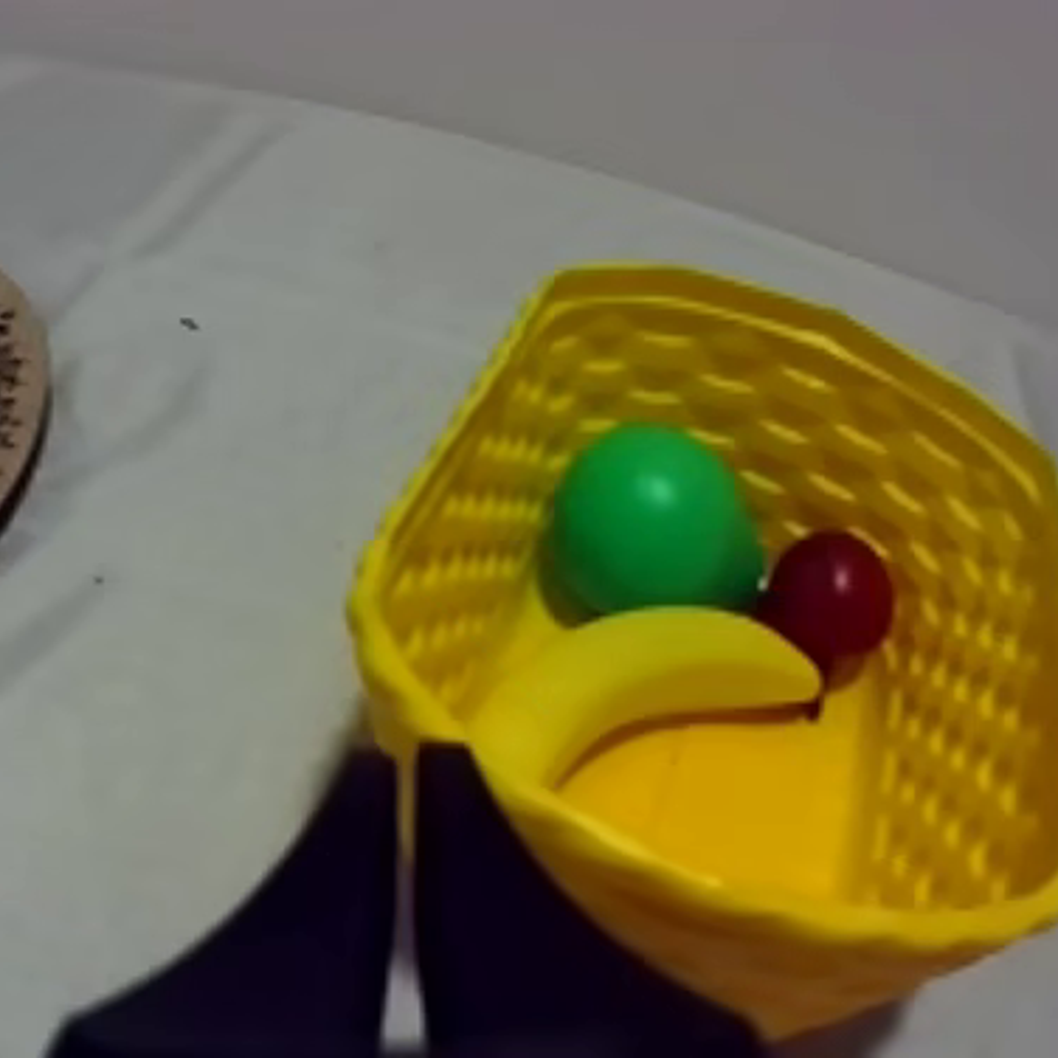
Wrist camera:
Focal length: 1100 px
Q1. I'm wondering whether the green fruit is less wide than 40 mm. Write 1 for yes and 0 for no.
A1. 0

